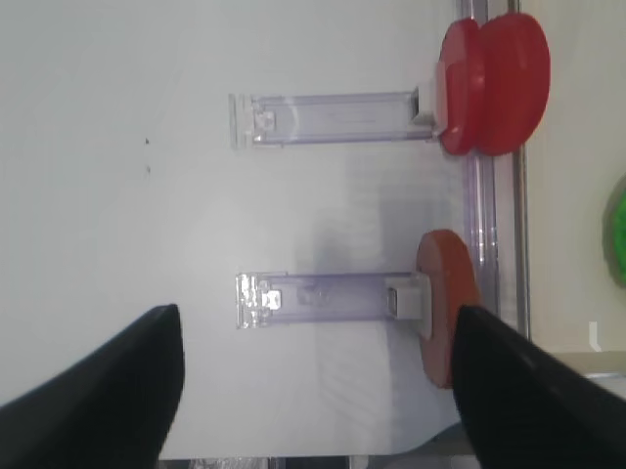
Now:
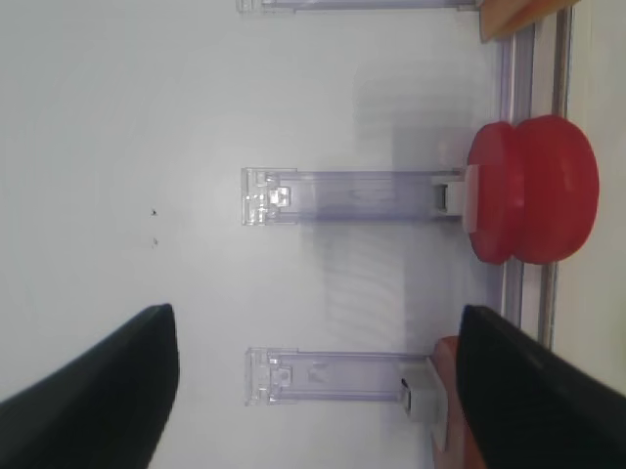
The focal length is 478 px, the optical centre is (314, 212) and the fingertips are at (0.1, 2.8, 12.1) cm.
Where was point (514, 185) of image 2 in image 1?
[475, 70]
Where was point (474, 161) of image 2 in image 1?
[442, 60]
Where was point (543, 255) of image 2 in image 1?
[505, 141]
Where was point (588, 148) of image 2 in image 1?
[539, 30]
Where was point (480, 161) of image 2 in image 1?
[447, 61]
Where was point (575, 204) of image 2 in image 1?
[530, 81]
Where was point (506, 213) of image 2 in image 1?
[469, 94]
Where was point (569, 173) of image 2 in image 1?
[523, 55]
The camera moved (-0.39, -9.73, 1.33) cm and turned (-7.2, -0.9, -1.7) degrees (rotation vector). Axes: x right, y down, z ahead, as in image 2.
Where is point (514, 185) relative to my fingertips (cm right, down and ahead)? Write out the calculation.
Match in image 1: (475, 70)
Lens distortion: small
With the camera's turn undone = (475, 70) rotated by (7.2, 0.9, 1.7) degrees = (496, 6)
Parallax in y = 6 - 185 = -179 px
Pixels from centre = 6 - 212 = -206 px
Depth = (focal length · move down - pixels from centre · move ahead) / parallax = (478 · (-9.73) - (-206) · 1.33) / (-179) = (-4650.94 - (-273.98)) / (-179) = -4376.96 / (-179) = 24.5 cm
Right of the camera = (x - centre x) · depth / focal length = (514 - 314) · 24.5 / 478 = 10.3 cm
Down from the camera = (y - centre y) · depth / focal length = (185 - 212) · 24.5 / 478 = -1.4 cm
Offset = (right, down, depth) - fingertips = (10.3, -1.4, 24.5) - (0.1, 2.8, 12.1) = (10.2, -4.2, 12.4) cm
Between the fingers? no
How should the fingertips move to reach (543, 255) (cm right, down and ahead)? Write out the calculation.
Match in image 1: (505, 141)
Lens distortion: small
With the camera's turn undone = (505, 141) rotated by (7.2, 0.9, 1.7) degrees = (522, 84)
Parallax in y = 84 - 255 = -171 px
Pixels from centre = 84 - 212 = -128 px
Depth = (focal length · move down - pixels from centre · move ahead) / parallax = (478 · (-9.73) - (-128) · 1.33) / (-171) = (-4650.94 - (-170.24)) / (-171) = -4480.7 / (-171) = 26.2 cm
Right of the camera ≈ 12.4 cm
Down from the camera ≈ 2.3 cm
Offset = (right, down, depth) - fingertips = (12.4, 2.3, 26.2) - (0.1, 2.8, 12.1) = (12.3, -0.5, 14.1) cm
Between the fingers? no
